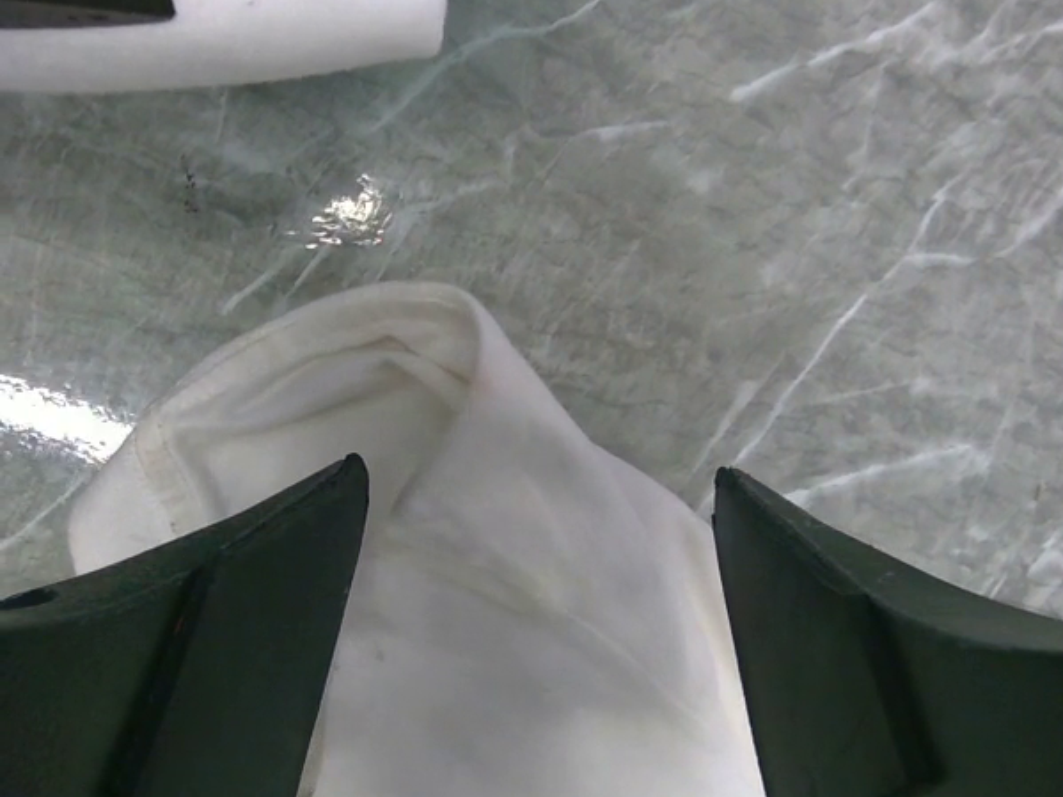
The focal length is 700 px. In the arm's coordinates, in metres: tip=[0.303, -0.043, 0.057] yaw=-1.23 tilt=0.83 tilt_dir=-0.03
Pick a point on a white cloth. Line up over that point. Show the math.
White cloth: at (535, 670)
Where the gripper would land: (505, 458)
Offset right in the picture ≈ 0.011 m
Offset up in the picture ≈ -0.063 m
Picture right, in the arm's axes = (cos(yaw), sin(yaw)) = (cos(-1.23), sin(-1.23)) = (0.334, -0.942)
Picture up, in the arm's axes = (-sin(yaw), cos(yaw)) = (0.942, 0.334)
Move = offset right × picture right + offset up × picture up = 0.011 × (0.334, -0.942) + (-0.063) × (0.942, 0.334) = (-0.056, -0.031) m
Goal = tip + move = (0.303, -0.043) + (-0.056, -0.031) = (0.247, -0.074) m
Length of the move = √((-0.056)² + (-0.031)²) = 0.064 m
Already lined up (within 0.02 m)? 0.064 ≥ 0.02, so no
